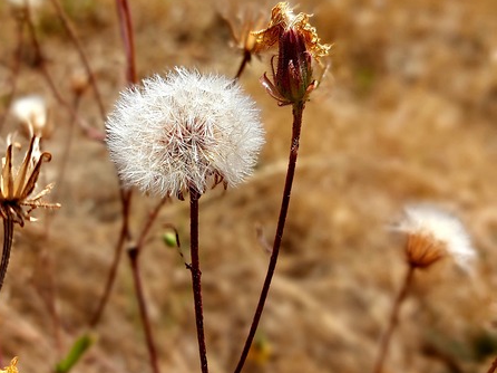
Give the 3D distance separating the spot at [117, 124] and the dandelion seed at [184, 134]. Answer in inches. Answer in JSON.

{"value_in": 0.5}

what depth is the spot at [243, 139] at
Answer in inches. Answer in JSON.

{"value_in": 8.7}

I'm trying to figure out if the spot at [425, 256] or the dandelion seed at [184, 134] is closer to the camera. Which? Answer in JSON.

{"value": "dandelion seed at [184, 134]"}

distance from camera to the spot at [174, 175], in inches? Answer in JSON.

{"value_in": 8.6}

i need the depth for the curved stem at [273, 255]
Answer in inches. Answer in JSON.

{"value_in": 8.5}

Depth reading at the spot at [117, 124], in inches? Answer in JSON.

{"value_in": 8.8}

